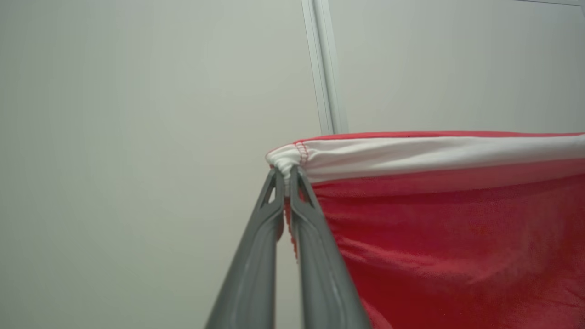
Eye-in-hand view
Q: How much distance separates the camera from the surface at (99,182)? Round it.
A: 43 centimetres
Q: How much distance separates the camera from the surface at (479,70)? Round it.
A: 58 centimetres
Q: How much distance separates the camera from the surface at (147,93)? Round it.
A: 48 centimetres
